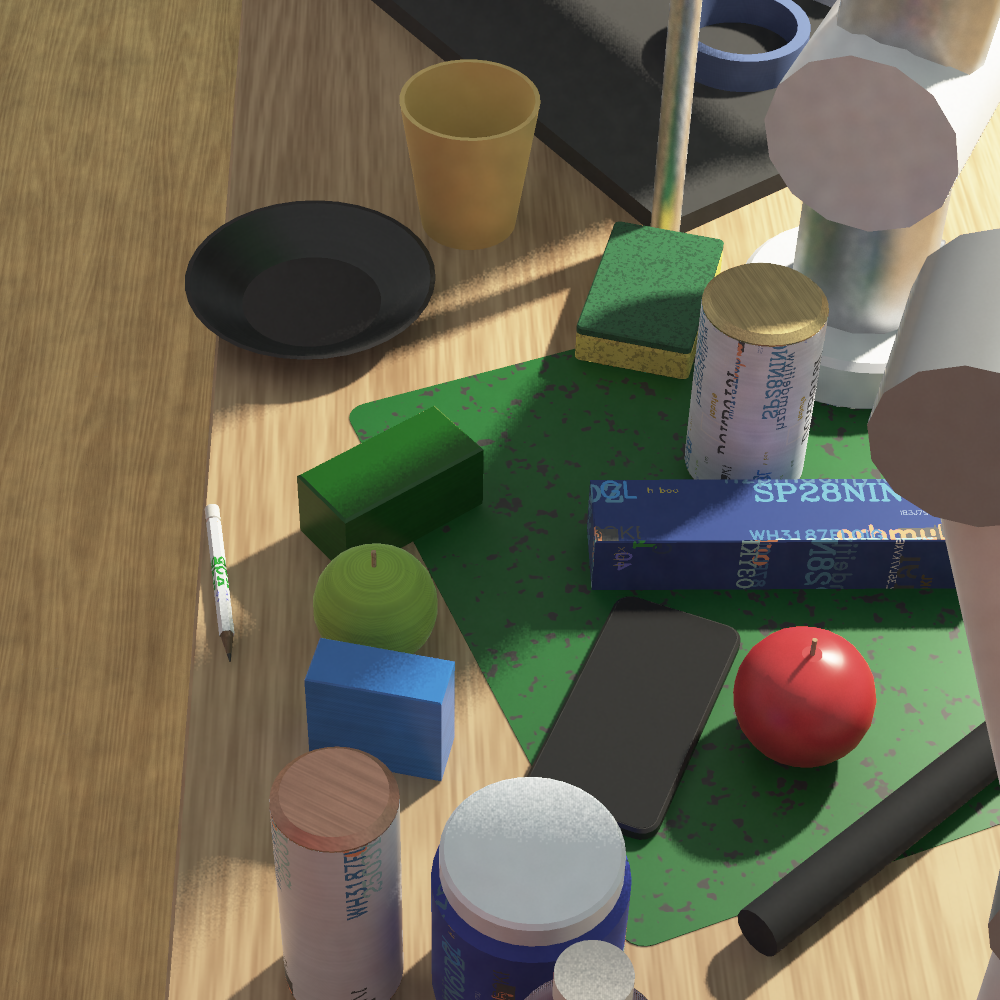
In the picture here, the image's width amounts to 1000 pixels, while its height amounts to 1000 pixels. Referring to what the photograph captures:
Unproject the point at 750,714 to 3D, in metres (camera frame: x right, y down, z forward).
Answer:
(0.120, 0.102, 1.031)

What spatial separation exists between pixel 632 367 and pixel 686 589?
174 millimetres

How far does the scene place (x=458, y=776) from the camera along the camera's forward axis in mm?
1051

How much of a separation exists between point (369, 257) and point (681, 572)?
318 mm

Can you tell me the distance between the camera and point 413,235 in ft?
4.304

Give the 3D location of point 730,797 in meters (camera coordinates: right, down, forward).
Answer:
(0.112, 0.144, 1.044)

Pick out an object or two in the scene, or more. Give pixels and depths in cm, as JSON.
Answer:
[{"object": "can", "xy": [338, 875], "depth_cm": 87.2}, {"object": "cup", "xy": [469, 170], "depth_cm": 128.5}]

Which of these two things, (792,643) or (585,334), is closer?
(792,643)

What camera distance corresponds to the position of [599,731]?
1061 mm

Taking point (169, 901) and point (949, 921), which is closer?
point (949, 921)

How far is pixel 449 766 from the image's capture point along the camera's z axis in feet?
3.461

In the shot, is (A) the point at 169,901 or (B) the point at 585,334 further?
(A) the point at 169,901

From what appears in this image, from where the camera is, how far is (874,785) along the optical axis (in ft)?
3.448

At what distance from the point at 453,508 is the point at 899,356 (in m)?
0.549

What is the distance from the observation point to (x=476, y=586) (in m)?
1.139

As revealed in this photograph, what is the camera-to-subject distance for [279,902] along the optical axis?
91.6 centimetres

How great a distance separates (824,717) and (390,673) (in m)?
0.206

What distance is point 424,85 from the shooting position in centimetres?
131.9
